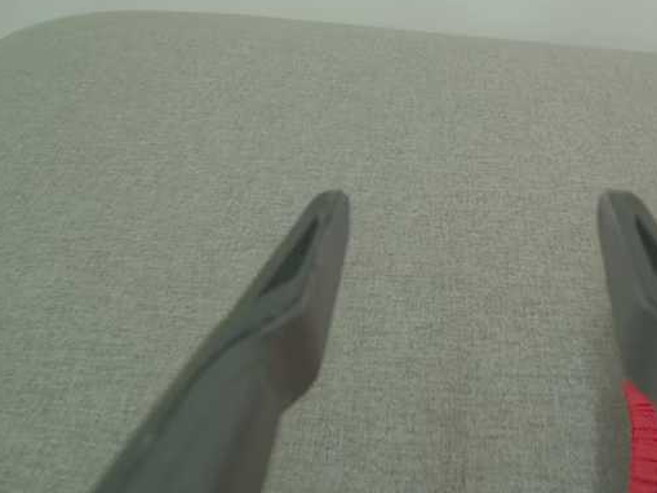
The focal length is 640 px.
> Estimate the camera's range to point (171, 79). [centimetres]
It's 37.8 centimetres away.
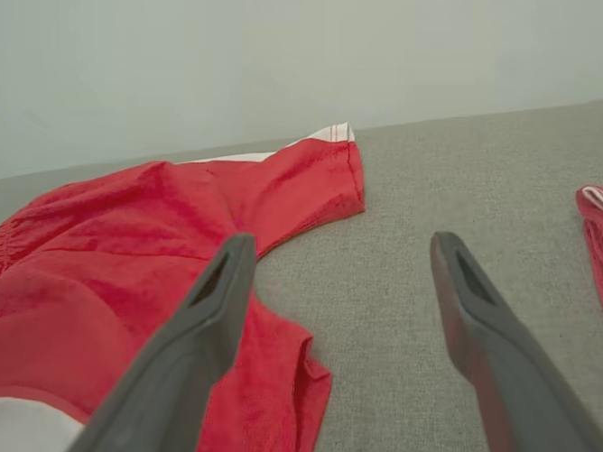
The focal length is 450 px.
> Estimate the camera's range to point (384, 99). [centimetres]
It's 60.0 centimetres away.
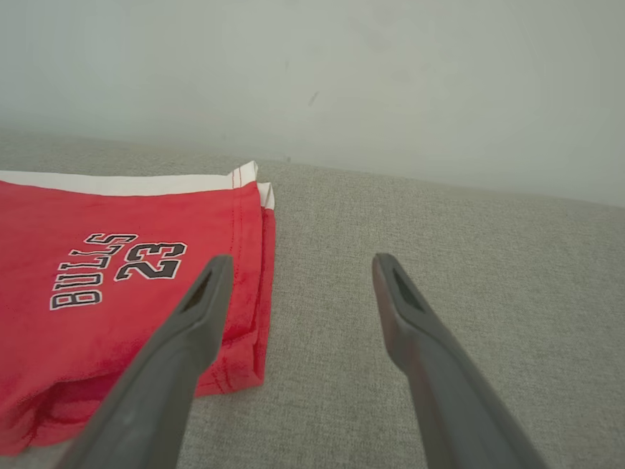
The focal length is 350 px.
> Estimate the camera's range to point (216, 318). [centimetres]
It's 8.8 centimetres away.
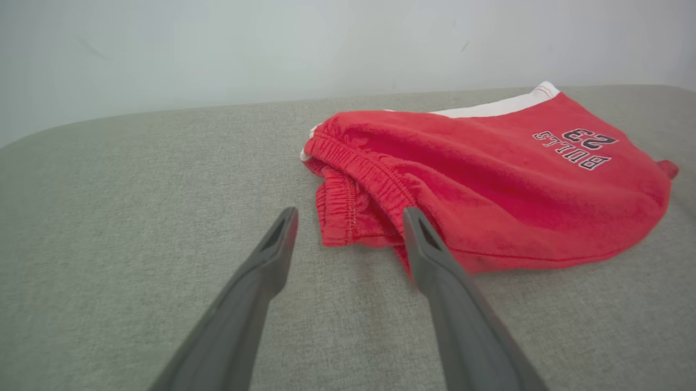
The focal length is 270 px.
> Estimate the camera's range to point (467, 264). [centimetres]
It's 13.6 centimetres away.
